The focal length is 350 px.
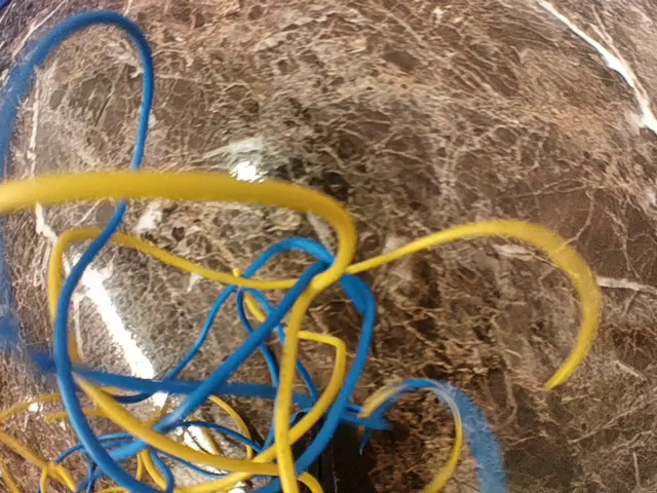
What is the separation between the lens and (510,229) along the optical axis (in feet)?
0.327

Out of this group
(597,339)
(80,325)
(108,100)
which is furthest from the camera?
(108,100)

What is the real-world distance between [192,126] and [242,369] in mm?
90

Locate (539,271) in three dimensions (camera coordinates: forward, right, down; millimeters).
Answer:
(96, 69, 8)

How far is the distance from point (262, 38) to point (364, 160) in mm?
73

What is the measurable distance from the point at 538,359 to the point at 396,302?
0.163 ft

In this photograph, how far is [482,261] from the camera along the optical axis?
0.326 ft

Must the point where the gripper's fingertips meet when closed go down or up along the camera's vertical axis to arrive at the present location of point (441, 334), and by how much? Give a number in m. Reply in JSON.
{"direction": "up", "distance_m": 0.026}

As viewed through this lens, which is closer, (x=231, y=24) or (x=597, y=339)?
(x=597, y=339)

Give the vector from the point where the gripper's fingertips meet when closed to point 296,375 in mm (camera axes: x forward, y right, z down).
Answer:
(8, -7, -13)

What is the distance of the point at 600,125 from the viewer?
0.100 m

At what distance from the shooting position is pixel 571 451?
8.2 cm

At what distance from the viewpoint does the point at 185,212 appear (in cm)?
11.8

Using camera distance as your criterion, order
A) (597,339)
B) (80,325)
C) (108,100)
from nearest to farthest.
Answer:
(597,339) → (80,325) → (108,100)

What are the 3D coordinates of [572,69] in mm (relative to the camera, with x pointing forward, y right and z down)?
(105, 104, -73)

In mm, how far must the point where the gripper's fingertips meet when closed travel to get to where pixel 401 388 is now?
26

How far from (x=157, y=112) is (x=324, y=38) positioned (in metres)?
0.075

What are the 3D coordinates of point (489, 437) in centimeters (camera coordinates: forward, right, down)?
(8.9, 5.2, 5.8)

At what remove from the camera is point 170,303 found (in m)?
0.112

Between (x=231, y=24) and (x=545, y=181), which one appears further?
(x=231, y=24)

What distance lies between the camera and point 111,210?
12.4 cm

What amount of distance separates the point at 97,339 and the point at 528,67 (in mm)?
198

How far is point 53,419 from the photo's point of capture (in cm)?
11.2

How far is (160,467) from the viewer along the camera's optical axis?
0.096 m

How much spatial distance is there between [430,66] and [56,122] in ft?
0.598

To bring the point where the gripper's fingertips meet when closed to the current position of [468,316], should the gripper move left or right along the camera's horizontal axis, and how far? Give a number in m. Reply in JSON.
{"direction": "right", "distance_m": 0.044}
